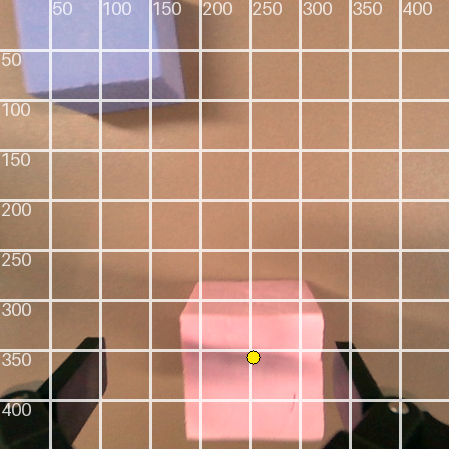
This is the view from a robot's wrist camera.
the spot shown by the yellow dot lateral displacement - right 14 millimetres
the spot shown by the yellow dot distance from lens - 166 millimetres
